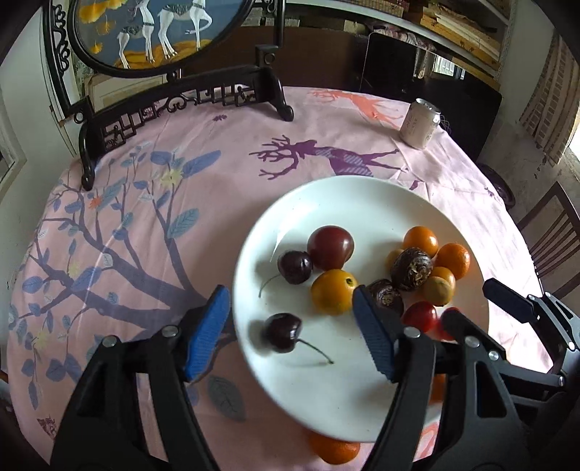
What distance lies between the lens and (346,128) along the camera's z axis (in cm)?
36.5

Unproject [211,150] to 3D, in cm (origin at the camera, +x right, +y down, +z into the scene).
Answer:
(-11.3, -11.5, 29.4)

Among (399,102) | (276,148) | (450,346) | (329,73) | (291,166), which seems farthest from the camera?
(329,73)

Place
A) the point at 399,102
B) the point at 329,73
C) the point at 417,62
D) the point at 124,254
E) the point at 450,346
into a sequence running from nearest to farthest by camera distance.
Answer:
the point at 450,346
the point at 124,254
the point at 399,102
the point at 329,73
the point at 417,62

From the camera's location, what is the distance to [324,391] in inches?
5.29

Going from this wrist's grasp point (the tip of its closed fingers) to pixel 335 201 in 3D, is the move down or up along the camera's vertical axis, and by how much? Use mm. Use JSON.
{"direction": "up", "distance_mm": 65}

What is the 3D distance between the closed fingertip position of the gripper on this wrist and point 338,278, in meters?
0.043

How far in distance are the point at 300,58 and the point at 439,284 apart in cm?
103.6

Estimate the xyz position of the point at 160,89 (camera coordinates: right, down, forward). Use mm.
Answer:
(-213, -231, 265)

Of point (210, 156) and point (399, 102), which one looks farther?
point (399, 102)

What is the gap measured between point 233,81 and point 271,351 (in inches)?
16.04

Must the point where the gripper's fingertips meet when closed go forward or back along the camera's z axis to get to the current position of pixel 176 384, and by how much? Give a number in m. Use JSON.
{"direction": "back", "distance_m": 0.082}

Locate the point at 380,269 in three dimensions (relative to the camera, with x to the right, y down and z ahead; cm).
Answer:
(8.9, 3.9, 20.3)

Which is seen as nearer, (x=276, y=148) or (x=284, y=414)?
(x=284, y=414)

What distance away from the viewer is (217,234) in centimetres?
21.6

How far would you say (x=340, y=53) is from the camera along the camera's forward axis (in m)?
0.761

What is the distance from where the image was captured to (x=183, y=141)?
0.307m

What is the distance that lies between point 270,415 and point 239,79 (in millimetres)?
467

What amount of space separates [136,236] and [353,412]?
0.892 ft

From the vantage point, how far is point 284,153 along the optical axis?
0.298 meters

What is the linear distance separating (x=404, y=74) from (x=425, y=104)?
227.6cm

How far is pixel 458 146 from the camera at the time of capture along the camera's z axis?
1.298 feet

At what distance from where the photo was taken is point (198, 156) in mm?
284

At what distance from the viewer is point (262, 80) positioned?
1.146ft

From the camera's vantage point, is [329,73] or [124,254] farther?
[329,73]

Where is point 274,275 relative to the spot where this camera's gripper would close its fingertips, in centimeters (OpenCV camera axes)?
(-1.3, 0.4, 5.4)

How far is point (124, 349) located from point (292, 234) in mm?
167
